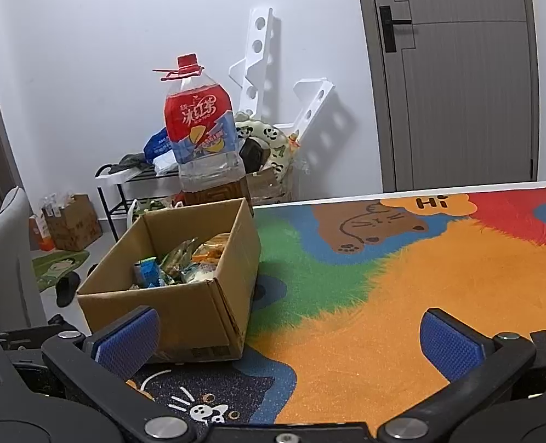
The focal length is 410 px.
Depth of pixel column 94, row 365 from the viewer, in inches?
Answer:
3.0
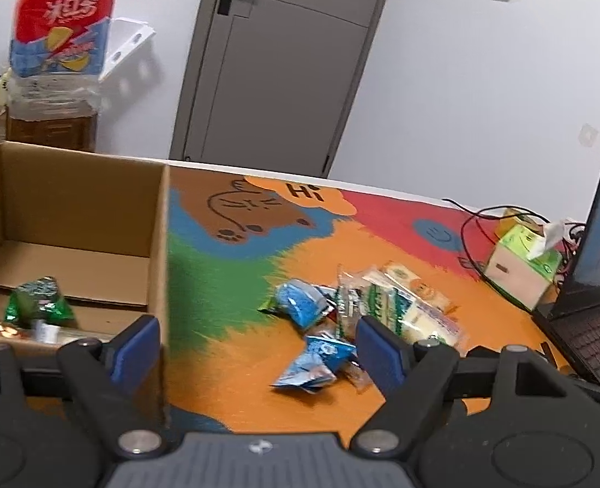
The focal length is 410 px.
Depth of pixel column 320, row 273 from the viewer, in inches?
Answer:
16.8
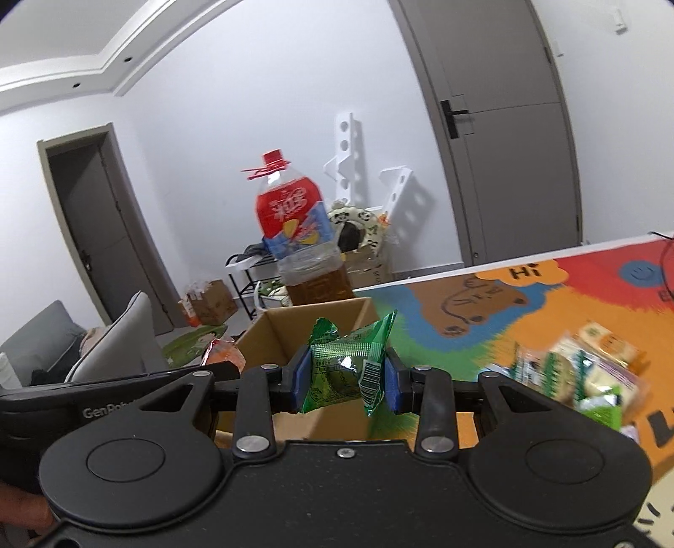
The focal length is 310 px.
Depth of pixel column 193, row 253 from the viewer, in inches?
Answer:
97.0
